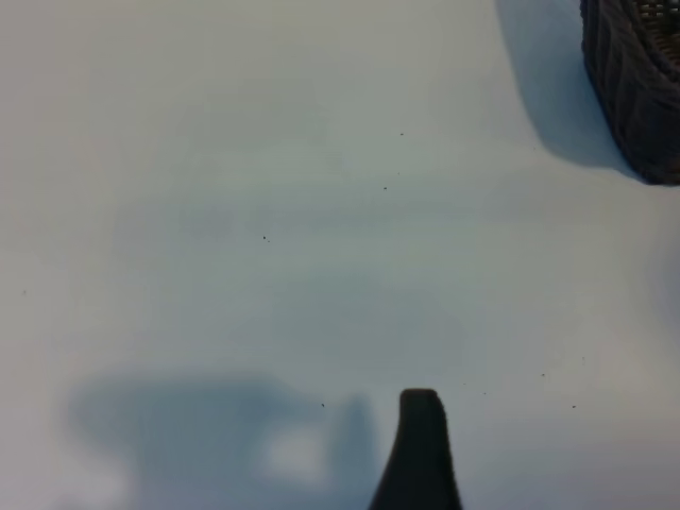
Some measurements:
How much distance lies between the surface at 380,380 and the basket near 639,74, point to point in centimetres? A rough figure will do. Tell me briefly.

Straight line: 22 cm.

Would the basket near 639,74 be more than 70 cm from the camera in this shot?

Nope

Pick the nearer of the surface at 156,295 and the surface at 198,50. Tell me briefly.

the surface at 156,295

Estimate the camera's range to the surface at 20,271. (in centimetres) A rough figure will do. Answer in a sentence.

The depth is 33 cm.

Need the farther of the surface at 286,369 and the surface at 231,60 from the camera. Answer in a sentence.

The surface at 231,60 is the more distant one.

